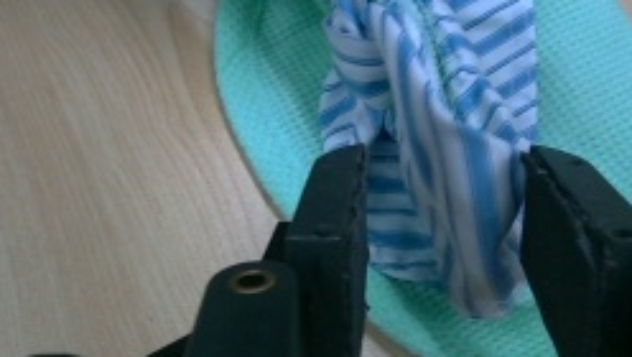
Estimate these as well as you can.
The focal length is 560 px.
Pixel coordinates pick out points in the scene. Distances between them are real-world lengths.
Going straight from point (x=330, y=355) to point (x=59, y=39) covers 13.8cm.
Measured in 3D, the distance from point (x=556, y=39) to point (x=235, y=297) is 12.6cm.
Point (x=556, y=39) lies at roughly 15.0cm from the camera.
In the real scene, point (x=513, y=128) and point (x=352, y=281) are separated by 5.2cm, point to point.
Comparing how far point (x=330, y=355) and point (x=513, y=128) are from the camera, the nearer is point (x=330, y=355).
